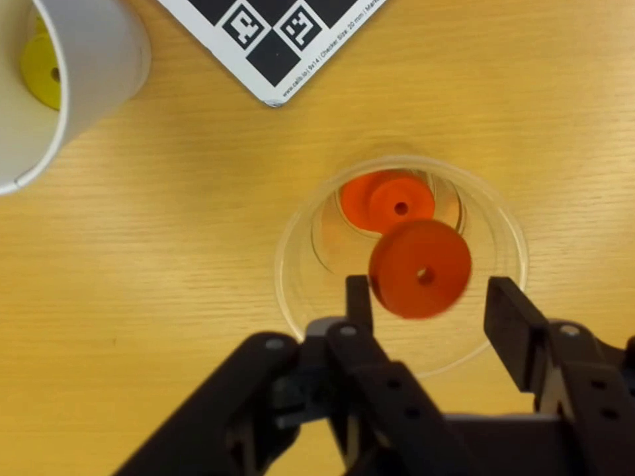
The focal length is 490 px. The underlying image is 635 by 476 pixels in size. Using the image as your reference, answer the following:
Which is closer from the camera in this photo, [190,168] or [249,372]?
[249,372]

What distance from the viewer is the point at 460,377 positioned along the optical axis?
33.6 cm

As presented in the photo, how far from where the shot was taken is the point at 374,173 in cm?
25.7

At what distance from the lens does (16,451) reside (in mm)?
392

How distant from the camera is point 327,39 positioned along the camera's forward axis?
24.2cm

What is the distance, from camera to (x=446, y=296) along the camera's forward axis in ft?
0.602

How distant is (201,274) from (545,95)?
0.226 m

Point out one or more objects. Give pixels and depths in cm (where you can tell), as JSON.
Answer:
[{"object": "orange block", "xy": [413, 254], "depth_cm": 17.8}, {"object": "clear cup", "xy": [306, 264]}]

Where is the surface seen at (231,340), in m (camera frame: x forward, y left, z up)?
(0.334, 0.059, -0.070)

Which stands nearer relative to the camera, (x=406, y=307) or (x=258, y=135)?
(x=406, y=307)

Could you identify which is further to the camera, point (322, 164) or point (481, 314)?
point (481, 314)

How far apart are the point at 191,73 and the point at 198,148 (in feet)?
0.133

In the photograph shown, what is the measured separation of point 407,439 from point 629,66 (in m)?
0.250

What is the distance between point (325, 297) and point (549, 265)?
141mm

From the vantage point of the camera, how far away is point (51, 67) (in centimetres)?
24.1

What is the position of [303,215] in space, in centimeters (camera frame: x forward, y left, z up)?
(28.9, 0.8, 1.4)

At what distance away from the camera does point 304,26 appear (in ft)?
0.785

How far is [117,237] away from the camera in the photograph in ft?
1.003
